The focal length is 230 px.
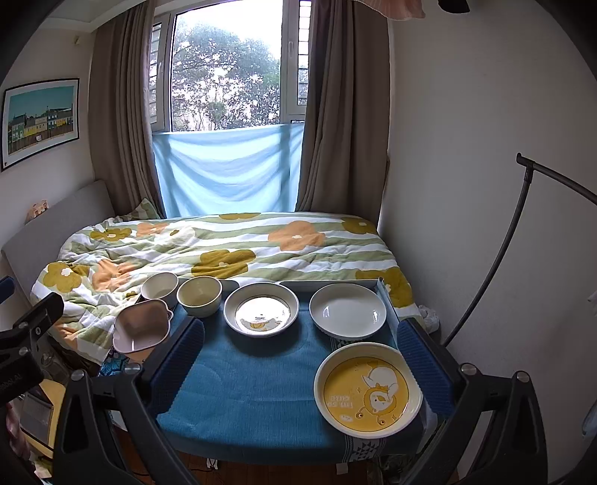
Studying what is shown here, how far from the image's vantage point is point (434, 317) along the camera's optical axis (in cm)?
82.2

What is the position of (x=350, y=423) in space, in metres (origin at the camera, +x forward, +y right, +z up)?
(0.285, 0.080, -0.269)

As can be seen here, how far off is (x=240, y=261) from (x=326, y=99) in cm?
117.8

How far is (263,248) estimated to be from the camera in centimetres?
110.1

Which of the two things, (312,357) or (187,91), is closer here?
(312,357)

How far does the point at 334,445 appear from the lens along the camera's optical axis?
0.27m

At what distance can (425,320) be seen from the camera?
32.68 inches

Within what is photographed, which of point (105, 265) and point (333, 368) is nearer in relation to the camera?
point (333, 368)

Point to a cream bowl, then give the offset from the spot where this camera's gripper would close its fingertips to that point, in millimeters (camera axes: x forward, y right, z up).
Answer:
(200,295), offset (404, -252, -68)

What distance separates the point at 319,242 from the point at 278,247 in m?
0.21

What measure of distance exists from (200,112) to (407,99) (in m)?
1.46

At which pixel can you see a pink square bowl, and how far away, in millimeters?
(141, 325), 437 millimeters

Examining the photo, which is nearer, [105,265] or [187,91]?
[105,265]

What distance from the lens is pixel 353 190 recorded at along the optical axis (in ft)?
5.33

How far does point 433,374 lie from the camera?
0.238ft

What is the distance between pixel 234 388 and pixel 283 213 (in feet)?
3.73

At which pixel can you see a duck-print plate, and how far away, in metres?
(261, 309), 0.536 metres

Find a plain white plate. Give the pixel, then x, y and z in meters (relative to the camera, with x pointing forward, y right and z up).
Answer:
[348,310], at (0.530, 0.116, -0.137)

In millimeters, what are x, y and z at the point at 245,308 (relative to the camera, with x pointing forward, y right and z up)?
(533, -131, -133)

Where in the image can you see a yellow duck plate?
(368, 388)

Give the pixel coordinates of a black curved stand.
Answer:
(513, 229)

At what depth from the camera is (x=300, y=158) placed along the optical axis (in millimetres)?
1499

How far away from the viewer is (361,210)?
1.67 m
